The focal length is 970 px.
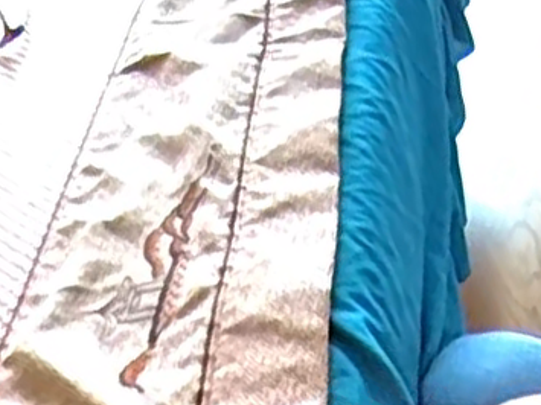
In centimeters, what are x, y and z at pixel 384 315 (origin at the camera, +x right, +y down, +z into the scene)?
(5.2, 5.1, 44.0)

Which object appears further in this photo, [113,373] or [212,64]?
[212,64]

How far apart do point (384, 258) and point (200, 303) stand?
9.1cm

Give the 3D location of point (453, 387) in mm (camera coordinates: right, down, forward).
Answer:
(87, 88, 460)

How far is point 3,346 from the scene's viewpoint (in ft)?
1.49

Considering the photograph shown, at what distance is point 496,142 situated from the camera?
5.589 feet

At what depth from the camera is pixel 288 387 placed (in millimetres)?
388

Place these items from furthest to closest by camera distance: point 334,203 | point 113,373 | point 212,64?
1. point 212,64
2. point 334,203
3. point 113,373

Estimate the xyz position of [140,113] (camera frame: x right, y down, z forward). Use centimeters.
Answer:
(-7.3, -5.2, 57.9)

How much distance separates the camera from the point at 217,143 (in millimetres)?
518

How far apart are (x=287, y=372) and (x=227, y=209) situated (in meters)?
0.11

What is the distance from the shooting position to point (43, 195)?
0.54m

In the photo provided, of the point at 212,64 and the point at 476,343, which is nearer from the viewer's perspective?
the point at 476,343

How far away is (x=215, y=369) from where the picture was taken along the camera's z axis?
405mm

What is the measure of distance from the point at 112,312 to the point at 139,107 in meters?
0.17

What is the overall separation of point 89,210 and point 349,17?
0.661 feet

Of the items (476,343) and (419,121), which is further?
(419,121)

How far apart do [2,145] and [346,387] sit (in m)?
0.30

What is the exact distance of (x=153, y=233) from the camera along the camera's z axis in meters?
0.49

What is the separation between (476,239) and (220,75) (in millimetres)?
730

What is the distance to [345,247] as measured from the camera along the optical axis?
0.45m

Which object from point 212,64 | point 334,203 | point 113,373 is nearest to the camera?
point 113,373

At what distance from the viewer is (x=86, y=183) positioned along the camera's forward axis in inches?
21.15
